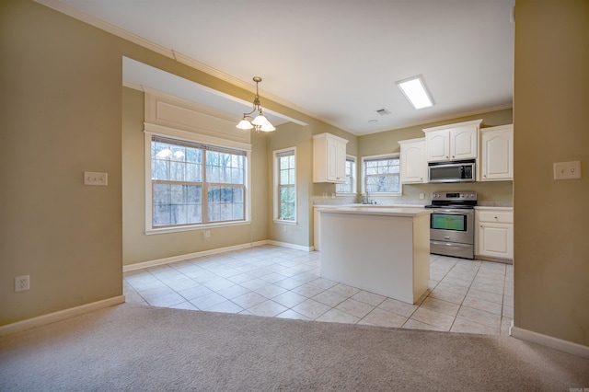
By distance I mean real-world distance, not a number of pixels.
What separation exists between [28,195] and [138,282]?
1.53 metres

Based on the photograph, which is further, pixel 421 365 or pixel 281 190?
pixel 281 190

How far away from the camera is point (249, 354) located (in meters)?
1.62

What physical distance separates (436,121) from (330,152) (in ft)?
7.62

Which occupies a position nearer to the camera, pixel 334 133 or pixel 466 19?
pixel 466 19

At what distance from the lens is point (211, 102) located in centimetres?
408

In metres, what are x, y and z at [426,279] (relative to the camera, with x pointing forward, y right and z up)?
(2.78, 1.55, -0.98)

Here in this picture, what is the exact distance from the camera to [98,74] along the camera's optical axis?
2.24 m

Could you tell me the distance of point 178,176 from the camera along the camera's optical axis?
13.2 ft

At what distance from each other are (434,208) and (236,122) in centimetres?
419

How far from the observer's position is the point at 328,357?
1.59 metres

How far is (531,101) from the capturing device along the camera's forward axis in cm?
175

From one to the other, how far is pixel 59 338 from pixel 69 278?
502 millimetres

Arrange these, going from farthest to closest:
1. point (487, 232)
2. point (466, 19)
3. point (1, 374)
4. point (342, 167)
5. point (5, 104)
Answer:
1. point (342, 167)
2. point (487, 232)
3. point (466, 19)
4. point (5, 104)
5. point (1, 374)

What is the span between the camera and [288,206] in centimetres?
515

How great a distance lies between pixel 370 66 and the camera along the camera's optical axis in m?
2.96

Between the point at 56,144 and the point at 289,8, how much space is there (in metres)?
2.32

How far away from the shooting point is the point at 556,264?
167 cm

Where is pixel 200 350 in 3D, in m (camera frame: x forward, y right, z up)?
(1.67, -0.66, -1.08)

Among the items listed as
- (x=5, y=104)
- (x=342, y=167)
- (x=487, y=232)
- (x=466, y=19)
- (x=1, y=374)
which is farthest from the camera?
(x=342, y=167)

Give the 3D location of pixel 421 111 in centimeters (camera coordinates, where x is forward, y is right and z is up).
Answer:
(448, 239, 159)

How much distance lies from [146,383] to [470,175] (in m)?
5.14

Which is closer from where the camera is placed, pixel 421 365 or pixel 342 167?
pixel 421 365
